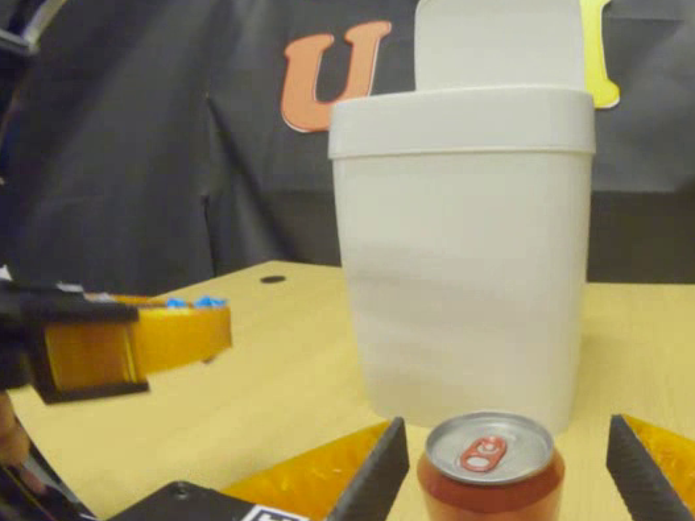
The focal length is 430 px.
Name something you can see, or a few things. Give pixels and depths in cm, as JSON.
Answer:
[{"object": "desktop", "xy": [215, 410], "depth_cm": 39.5}, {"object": "pop can", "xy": [492, 497], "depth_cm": 12.6}]

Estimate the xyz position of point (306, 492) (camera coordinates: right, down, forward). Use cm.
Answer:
(-1.9, 7.3, 10.3)

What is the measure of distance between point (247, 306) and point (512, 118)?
0.60 m

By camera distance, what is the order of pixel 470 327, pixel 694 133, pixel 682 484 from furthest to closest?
pixel 694 133 → pixel 470 327 → pixel 682 484

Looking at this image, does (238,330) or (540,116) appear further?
(238,330)

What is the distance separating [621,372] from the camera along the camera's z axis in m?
0.35

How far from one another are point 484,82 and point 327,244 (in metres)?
0.66

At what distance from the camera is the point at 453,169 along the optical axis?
25.9 cm

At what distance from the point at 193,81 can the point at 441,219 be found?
1.18 metres

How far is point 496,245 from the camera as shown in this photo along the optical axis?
0.26 meters

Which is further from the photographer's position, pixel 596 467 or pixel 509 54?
pixel 509 54

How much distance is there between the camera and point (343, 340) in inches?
21.34

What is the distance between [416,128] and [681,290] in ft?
1.91

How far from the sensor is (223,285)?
0.90 meters

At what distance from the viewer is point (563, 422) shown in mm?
287

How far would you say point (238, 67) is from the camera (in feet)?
3.65

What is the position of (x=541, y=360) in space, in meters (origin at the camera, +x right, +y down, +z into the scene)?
(0.134, 0.084, 0.270)

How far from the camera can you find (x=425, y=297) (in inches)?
11.55
